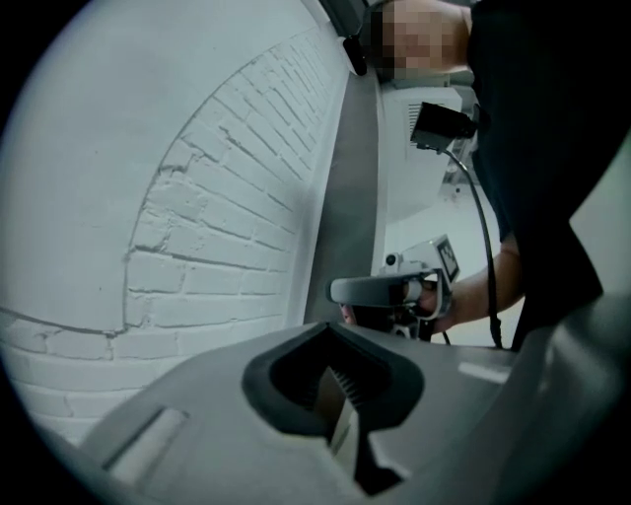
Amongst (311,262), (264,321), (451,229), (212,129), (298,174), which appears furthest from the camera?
(451,229)

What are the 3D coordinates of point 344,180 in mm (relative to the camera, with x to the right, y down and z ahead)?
(104, -279, 541)

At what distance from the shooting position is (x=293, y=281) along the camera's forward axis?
0.469 meters

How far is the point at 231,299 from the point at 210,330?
0.264 ft

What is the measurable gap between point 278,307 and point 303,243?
0.720 feet

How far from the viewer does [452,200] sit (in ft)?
8.573

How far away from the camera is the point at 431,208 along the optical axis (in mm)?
2842

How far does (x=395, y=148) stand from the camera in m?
1.557

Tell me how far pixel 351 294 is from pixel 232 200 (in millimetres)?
293

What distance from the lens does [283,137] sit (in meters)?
0.374

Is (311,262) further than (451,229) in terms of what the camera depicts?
No

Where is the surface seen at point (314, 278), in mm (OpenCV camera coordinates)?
(-13, 94, 510)

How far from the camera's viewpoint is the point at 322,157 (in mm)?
558

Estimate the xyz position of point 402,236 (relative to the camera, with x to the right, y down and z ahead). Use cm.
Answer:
(188.1, -34.1, 303.2)

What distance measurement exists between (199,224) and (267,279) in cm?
21.6

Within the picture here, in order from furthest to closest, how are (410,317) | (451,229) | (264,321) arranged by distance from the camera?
(451,229) → (264,321) → (410,317)

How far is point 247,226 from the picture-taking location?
0.317 metres

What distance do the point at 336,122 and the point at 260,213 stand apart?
684 millimetres

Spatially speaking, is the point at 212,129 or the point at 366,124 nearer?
the point at 212,129

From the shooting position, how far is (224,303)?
0.276 meters

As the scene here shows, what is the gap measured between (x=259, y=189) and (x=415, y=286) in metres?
0.365

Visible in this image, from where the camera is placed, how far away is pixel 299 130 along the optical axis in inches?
16.82

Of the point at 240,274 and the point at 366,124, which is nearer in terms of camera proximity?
the point at 240,274
